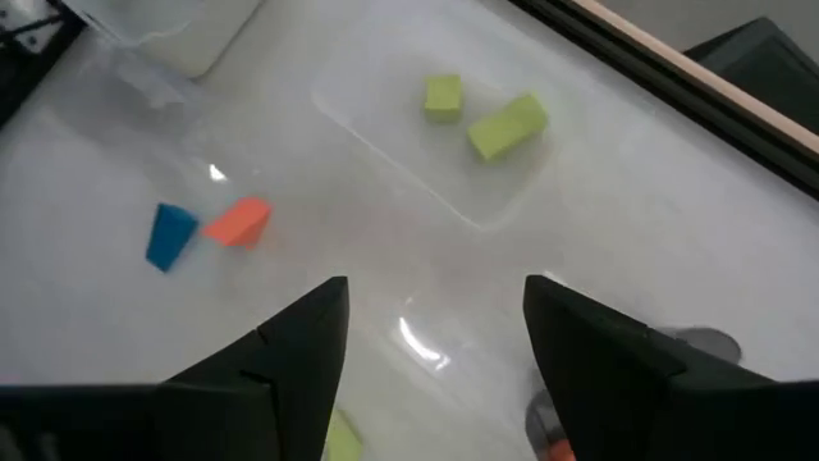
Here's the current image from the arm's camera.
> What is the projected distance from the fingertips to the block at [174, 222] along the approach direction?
10.5 inches.
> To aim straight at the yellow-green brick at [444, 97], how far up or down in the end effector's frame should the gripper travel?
1.4 inches up.
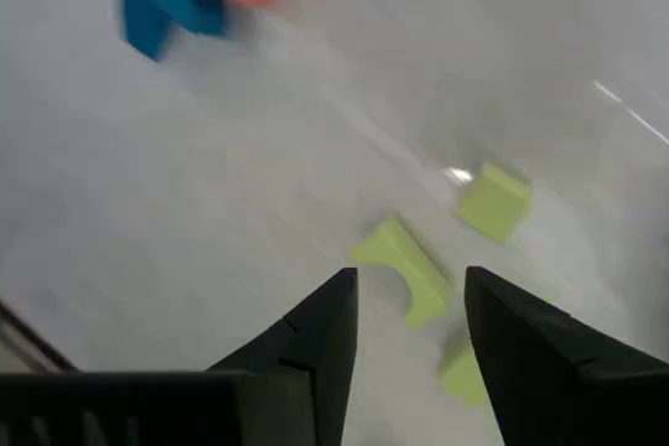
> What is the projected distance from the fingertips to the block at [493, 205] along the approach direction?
4.0 inches.
